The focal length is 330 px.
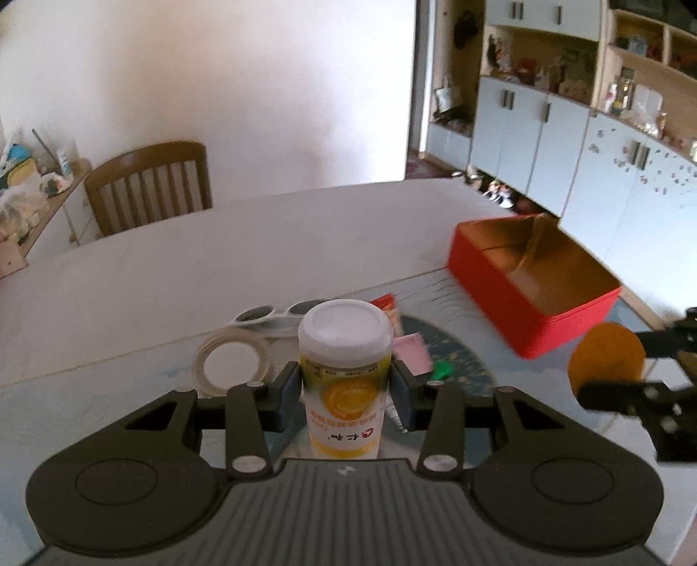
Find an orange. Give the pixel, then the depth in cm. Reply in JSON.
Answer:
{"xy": [607, 359], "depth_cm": 13.6}

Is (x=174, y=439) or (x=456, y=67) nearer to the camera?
(x=174, y=439)

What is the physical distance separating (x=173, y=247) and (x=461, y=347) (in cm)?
43.1

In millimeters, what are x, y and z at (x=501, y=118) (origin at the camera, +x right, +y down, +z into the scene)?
(1175, -1301, 2012)

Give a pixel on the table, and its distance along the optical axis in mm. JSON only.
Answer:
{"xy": [218, 244], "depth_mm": 463}

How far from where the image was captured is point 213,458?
0.228 m

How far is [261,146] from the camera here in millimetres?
1101

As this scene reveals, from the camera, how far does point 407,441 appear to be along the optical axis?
0.247m

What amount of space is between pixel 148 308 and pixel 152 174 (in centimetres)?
83.5

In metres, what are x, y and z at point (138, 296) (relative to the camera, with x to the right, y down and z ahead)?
(-0.275, 0.007, 0.374)

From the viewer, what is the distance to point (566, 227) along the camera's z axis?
181.9cm

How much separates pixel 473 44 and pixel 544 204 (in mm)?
1668

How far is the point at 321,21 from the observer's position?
2.834 ft

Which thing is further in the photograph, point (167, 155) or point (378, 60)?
point (378, 60)

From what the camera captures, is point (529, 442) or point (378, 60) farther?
point (378, 60)

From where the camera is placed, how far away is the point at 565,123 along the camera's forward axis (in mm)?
1528

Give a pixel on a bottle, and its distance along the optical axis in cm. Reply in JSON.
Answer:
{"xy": [344, 379], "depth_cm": 13.3}

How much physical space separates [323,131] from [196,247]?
0.905 m

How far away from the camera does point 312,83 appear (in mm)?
1018

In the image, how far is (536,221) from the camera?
0.442 m
